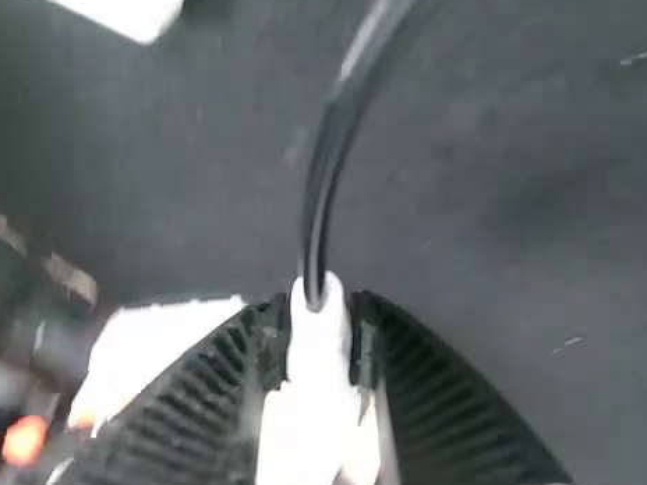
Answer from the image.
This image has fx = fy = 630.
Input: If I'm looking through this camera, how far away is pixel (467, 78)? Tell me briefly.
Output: Looks like 15 centimeters.
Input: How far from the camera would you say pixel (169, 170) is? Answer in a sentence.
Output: The depth is 19 centimeters.
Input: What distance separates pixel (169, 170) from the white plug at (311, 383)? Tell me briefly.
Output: Around 9 centimeters, point to point.
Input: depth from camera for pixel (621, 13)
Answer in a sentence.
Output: The depth is 14 centimeters.
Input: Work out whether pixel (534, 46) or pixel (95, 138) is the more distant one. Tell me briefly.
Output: pixel (95, 138)
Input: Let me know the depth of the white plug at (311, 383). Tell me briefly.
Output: Somewhere near 13 centimeters.
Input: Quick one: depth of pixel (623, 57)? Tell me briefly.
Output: 14 centimeters from the camera.
